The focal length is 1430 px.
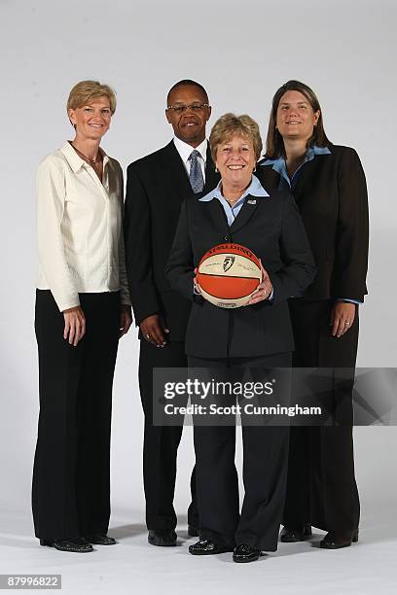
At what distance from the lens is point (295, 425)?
515 centimetres

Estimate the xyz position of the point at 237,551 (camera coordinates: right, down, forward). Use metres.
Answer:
(0.13, 0.84, 4.75)

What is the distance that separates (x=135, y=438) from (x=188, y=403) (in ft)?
5.03

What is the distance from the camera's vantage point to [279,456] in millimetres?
4789

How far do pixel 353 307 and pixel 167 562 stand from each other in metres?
1.10

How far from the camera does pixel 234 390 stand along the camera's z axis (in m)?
4.77

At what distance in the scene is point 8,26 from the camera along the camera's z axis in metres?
6.66

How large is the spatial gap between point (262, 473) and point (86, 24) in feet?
9.03

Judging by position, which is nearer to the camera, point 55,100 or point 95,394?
point 95,394

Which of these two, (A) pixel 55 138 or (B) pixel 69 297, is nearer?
(B) pixel 69 297

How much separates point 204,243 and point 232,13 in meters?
2.24

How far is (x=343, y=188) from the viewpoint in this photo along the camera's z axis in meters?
5.04

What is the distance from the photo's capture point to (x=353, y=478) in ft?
16.9

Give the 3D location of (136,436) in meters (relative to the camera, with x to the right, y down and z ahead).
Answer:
(-0.28, 0.64, 6.56)

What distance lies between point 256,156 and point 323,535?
148 cm

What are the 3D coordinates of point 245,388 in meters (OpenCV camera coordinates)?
(0.16, 0.30, 4.75)

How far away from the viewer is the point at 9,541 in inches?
202

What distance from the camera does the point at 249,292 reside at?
4.57 meters

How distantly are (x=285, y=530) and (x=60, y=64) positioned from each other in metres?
2.59

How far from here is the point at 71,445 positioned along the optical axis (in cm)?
500

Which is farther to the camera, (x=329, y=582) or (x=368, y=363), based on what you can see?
(x=368, y=363)
